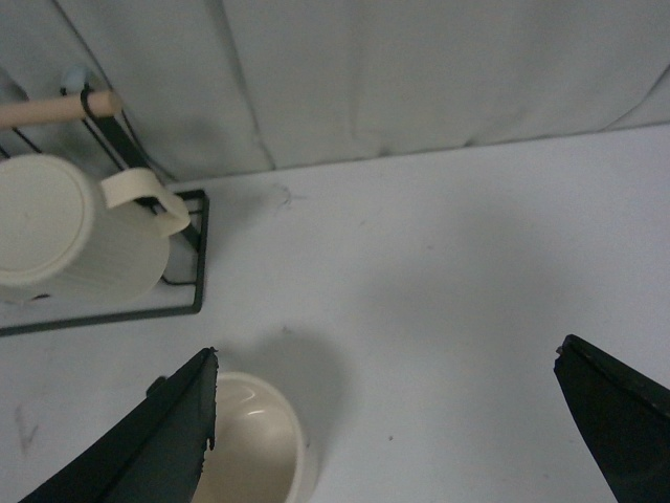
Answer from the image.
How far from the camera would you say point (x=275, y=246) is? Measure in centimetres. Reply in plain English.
In this image, the depth of point (x=275, y=246) is roughly 39.9 centimetres.
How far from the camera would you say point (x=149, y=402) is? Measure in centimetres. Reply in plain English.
In this image, the depth of point (x=149, y=402) is roughly 7.8 centimetres.
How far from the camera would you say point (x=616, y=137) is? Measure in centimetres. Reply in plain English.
In this image, the depth of point (x=616, y=137) is roughly 43.3 centimetres.
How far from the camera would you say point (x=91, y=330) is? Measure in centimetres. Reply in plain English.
In this image, the depth of point (x=91, y=330) is roughly 37.1 centimetres.
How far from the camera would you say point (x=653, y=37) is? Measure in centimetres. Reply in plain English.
In this image, the depth of point (x=653, y=37) is roughly 30.6 centimetres.
